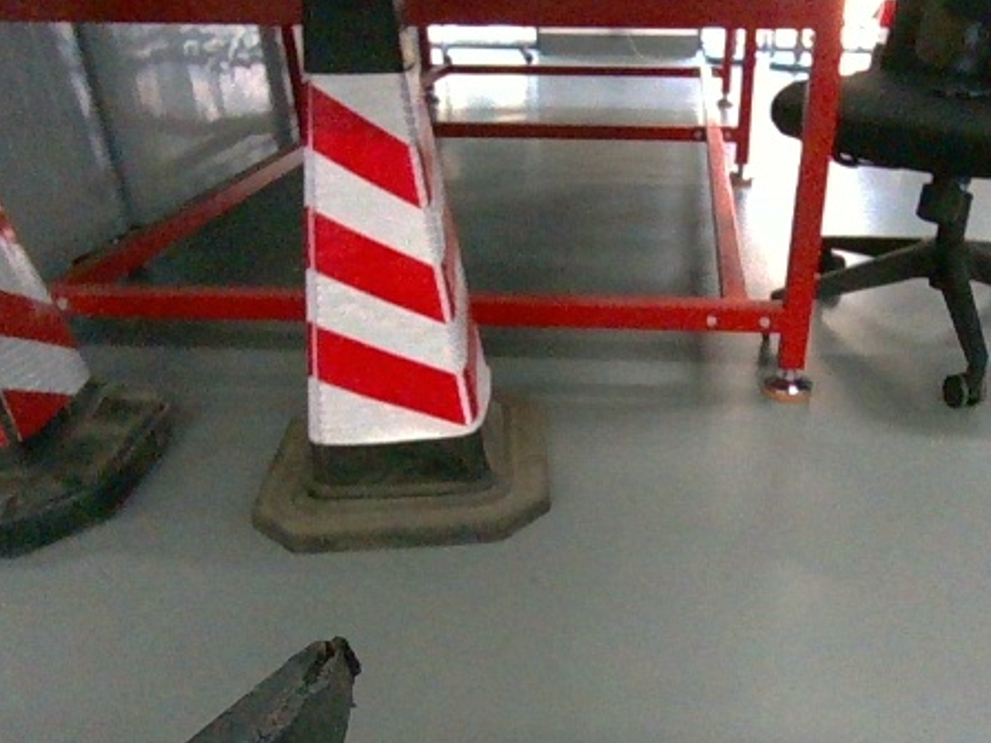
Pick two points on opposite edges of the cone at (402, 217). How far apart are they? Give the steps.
True span ≈ 58.0 cm
Opposite edges: (402, 27), (402, 544)
Apparent span = 544 - 27 = 517 px
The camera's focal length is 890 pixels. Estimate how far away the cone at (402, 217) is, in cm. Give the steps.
Distance = focal length * true span / apparent span = 890 * 58.0 / 517 = 99.8 cm
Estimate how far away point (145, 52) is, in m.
1.861
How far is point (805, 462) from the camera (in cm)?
125.3
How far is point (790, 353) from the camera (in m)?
1.386
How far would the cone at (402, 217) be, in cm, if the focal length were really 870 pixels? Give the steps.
Distance = focal length * true span / apparent span = 870 * 58.0 / 517 = 97.6 cm
